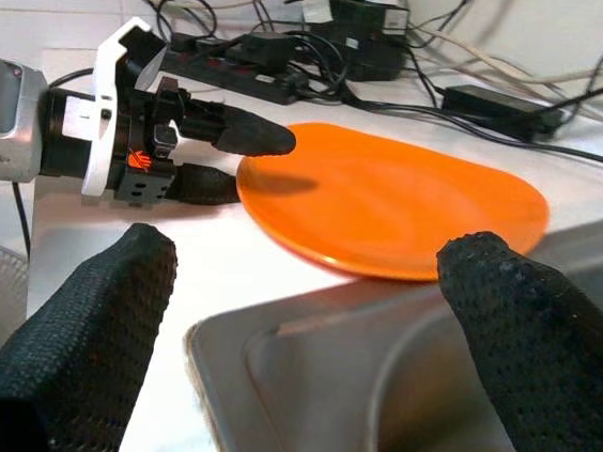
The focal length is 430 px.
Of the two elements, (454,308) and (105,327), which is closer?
(105,327)

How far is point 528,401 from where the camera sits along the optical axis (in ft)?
0.241

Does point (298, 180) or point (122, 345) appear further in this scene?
point (298, 180)

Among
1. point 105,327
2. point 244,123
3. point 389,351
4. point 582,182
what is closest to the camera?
point 105,327

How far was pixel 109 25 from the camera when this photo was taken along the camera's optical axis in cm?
72.5

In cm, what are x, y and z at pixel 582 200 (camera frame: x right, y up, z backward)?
(23.7, 2.2, -36.8)

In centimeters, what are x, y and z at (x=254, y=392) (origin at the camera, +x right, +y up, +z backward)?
(-1.8, -6.4, -16.5)

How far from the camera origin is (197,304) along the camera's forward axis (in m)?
0.211

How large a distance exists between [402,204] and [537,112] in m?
0.262

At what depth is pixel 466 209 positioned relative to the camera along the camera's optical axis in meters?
0.320

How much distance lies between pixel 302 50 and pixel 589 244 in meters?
0.465

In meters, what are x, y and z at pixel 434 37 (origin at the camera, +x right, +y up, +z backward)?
(0.204, 0.289, -0.653)

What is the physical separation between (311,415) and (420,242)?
0.151 metres

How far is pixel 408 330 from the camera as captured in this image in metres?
0.208

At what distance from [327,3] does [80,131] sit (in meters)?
0.530

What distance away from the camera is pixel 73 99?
0.746 feet

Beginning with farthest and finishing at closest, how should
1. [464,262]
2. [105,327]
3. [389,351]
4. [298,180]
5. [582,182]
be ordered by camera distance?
[582,182], [298,180], [389,351], [464,262], [105,327]

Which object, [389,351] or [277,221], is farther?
[277,221]

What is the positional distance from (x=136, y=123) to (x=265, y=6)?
0.633 metres

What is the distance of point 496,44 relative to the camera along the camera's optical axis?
0.574 meters

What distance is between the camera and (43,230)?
0.249 m

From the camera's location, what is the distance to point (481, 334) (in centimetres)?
8.6

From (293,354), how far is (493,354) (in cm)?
11.5
